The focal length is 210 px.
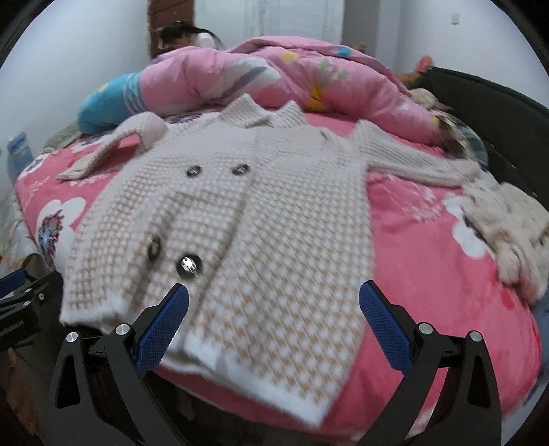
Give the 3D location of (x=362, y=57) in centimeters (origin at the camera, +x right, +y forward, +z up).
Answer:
(32.1, 52.6, 60.8)

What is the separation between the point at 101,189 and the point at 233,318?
0.363 m

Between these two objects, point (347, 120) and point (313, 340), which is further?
point (347, 120)

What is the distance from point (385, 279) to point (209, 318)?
7.18 inches

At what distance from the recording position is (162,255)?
0.625 ft

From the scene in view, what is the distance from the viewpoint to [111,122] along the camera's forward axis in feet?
1.932

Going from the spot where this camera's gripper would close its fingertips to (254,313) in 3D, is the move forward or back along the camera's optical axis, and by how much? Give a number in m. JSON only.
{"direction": "forward", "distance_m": 0.031}

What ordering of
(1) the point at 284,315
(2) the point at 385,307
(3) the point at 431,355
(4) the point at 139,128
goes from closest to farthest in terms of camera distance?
(3) the point at 431,355 → (2) the point at 385,307 → (1) the point at 284,315 → (4) the point at 139,128

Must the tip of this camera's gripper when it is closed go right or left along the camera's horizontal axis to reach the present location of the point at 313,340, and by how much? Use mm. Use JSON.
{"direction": "right", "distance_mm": 31}

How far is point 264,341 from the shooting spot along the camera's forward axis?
14.6 cm

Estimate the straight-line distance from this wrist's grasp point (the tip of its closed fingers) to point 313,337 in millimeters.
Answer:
65

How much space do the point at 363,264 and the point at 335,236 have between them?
4.5 cm

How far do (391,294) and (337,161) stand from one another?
9.65 inches

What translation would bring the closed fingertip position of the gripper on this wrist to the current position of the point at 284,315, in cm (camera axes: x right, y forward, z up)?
(0.8, 3.6, -3.7)

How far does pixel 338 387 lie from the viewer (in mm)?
116

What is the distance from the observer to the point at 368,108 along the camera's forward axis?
585 millimetres

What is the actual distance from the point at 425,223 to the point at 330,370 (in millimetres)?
270

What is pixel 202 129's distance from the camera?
18.86 inches

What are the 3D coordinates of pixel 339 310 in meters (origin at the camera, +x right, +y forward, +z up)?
(0.057, 0.167, -0.073)

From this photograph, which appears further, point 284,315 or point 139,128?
point 139,128

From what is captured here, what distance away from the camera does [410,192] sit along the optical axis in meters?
0.317

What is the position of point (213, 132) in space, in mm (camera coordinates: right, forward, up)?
(-144, 455, 227)

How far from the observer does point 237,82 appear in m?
0.595

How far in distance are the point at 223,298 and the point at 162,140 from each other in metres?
0.429

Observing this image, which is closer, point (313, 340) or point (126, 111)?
point (313, 340)

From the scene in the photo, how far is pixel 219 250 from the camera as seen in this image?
201 millimetres

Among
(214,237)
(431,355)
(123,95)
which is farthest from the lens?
(123,95)
